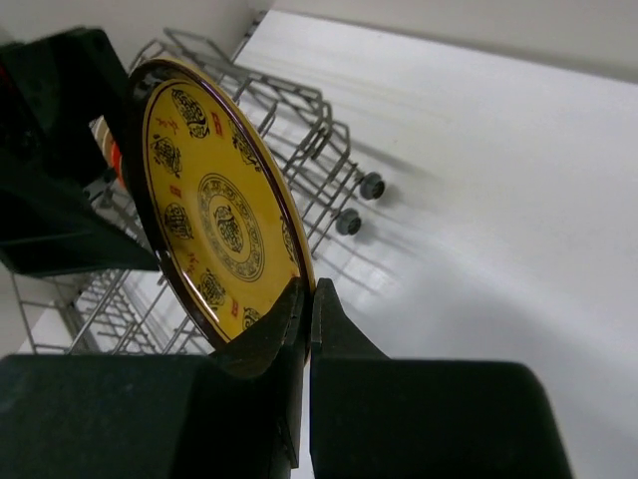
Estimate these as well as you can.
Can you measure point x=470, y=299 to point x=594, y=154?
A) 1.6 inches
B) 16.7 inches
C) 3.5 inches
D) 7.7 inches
D)
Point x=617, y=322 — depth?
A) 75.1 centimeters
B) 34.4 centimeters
B)
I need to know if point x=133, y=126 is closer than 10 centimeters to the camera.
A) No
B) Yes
A)
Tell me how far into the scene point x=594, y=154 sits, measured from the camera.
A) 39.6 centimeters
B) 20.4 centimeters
A)
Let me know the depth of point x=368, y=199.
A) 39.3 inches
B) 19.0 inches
B)
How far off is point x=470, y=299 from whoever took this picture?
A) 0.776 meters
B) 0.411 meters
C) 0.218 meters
B)
